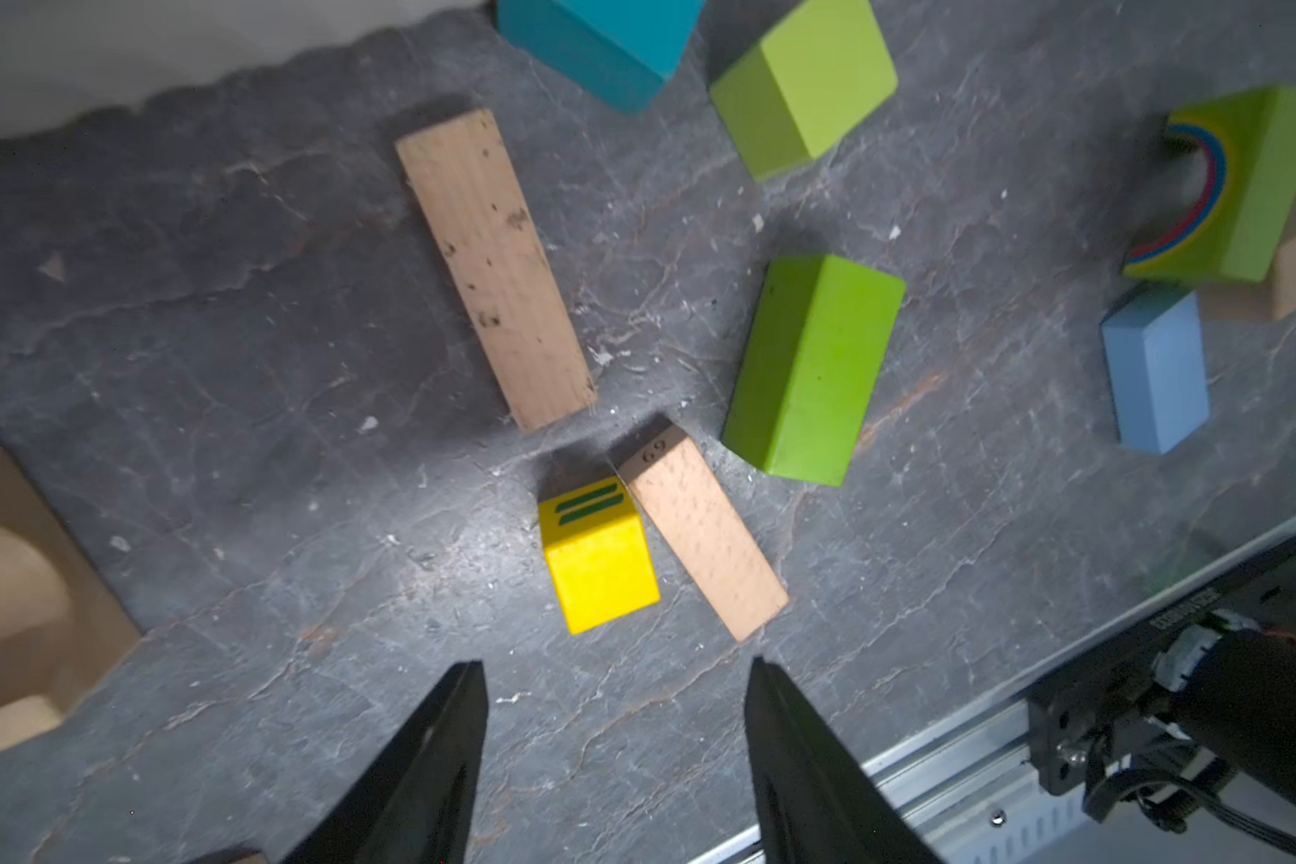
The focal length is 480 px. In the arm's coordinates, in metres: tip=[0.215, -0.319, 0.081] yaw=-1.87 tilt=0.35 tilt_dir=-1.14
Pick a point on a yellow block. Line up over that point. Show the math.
Yellow block: pixel (592, 523)
Going straight down, the gripper lands at: (570, 577)
Gap right in the image ≈ 0.007 m
Gap up in the image ≈ 0.014 m
Image right, in the arm's axes = (cos(yaw), sin(yaw)) = (cos(-1.87), sin(-1.87)) = (-0.295, -0.956)
Image up, in the arm's axes = (-sin(yaw), cos(yaw)) = (0.956, -0.295)
Move = gap right × image right + gap up × image up = 0.007 × (-0.295, -0.956) + 0.014 × (0.956, -0.295) = (0.011, -0.011) m
Target = tip + move = (0.215, -0.319) + (0.011, -0.011) = (0.226, -0.330) m
Length of the move = √(0.011² + (-0.011)²) = 0.016 m
Lined up before moving (within 0.02 m)? 0.016 < 0.02, so yes
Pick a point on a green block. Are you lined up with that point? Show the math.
Green block: pixel (828, 304)
Going straight down, the gripper lands at: (570, 577)
Gap right in the image ≈ 0.073 m
Gap up in the image ≈ 0.070 m
Image right, in the arm's axes = (cos(yaw), sin(yaw)) = (cos(-1.87), sin(-1.87)) = (-0.295, -0.956)
Image up, in the arm's axes = (-sin(yaw), cos(yaw)) = (0.956, -0.295)
Move = gap right × image right + gap up × image up = 0.073 × (-0.295, -0.956) + 0.070 × (0.956, -0.295) = (0.045, -0.090) m
Target = tip + move = (0.215, -0.319) + (0.045, -0.090) = (0.260, -0.409) m
Length of the move = √(0.045² + (-0.090)²) = 0.101 m
Lined up (within 0.02 m)? 0.101 ≥ 0.02, so no
